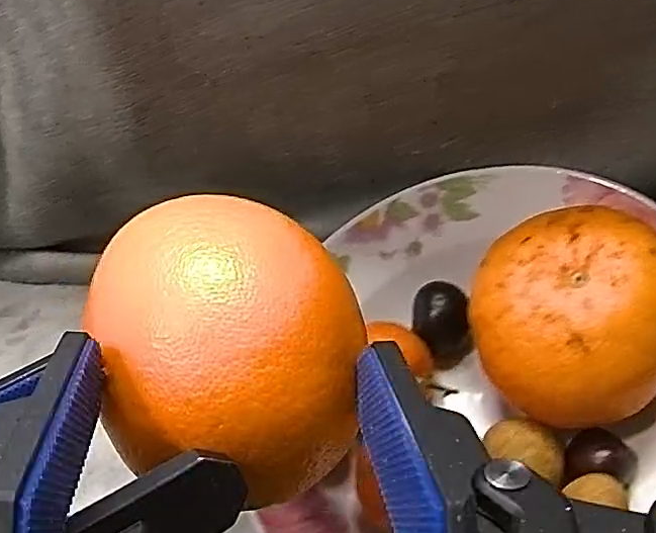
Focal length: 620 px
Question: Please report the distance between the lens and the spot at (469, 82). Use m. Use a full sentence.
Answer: Relative to the camera, the spot at (469, 82) sits at a depth of 0.200 metres.

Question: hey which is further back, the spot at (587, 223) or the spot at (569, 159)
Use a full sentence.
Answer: Between the spot at (569, 159) and the spot at (587, 223), the one that lies farther from the camera is the spot at (569, 159).

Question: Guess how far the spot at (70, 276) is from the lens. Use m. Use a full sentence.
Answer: Seen from the camera, the spot at (70, 276) lies at a depth of 0.325 metres.

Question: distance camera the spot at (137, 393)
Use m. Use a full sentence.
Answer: The distance between the lens and the spot at (137, 393) is 0.117 metres.

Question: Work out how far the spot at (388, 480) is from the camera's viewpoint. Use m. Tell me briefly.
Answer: The depth of the spot at (388, 480) is 0.102 metres.

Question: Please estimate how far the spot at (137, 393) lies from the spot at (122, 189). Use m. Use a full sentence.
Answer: The vector from the spot at (137, 393) to the spot at (122, 189) has a length of 0.175 metres.

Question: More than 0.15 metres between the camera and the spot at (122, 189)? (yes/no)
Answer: Yes

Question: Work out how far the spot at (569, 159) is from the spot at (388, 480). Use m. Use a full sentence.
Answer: The 3D distance between the spot at (569, 159) and the spot at (388, 480) comes to 0.166 metres.

